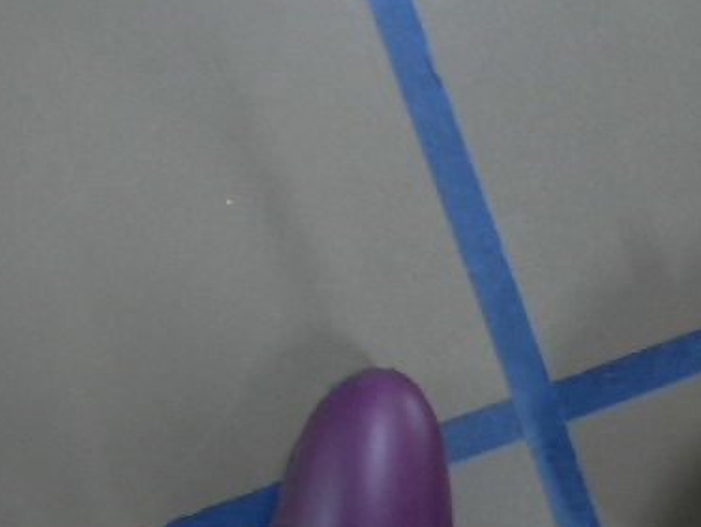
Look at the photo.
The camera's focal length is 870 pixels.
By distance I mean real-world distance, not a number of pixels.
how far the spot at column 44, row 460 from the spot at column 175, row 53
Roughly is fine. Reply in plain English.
About 95 mm, straight-line.
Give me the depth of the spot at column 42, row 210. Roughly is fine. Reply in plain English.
It's 190 mm away.
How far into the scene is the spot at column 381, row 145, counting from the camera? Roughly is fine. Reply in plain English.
Approximately 199 mm.
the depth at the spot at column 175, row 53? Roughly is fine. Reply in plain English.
About 194 mm.
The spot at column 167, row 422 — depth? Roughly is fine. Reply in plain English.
Somewhere near 191 mm.
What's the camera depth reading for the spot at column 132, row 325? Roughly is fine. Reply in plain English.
Its depth is about 191 mm.
